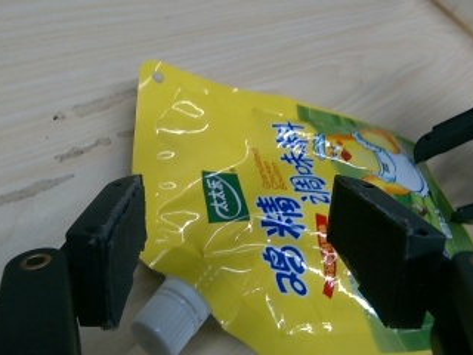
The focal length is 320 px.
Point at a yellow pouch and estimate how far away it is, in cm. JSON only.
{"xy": [243, 151], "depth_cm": 17.3}
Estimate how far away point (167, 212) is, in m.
0.14
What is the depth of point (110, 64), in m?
0.20
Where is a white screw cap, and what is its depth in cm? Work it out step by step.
Position in the image: (169, 320)
Opposite edges: (147, 302), (190, 336)
Size in pixels = sqrt((190 - 147)^2 + (336 - 302)^2) = 55 px
Physical size: about 2.1 cm
Depth = focal length * physical size / size in pixels = 320 * 2.1 / 55 = 12.2 cm
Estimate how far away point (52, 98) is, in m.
0.17
